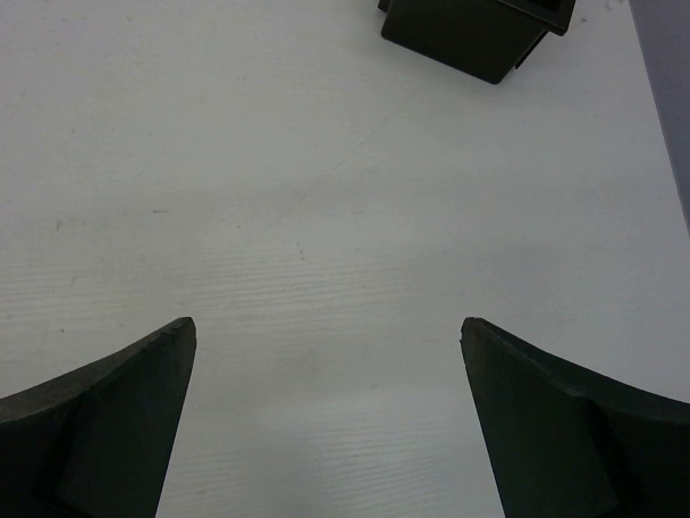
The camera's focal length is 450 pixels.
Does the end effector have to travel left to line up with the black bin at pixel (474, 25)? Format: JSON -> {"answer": false}
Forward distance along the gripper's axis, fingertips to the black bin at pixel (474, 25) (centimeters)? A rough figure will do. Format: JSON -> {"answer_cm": 24}
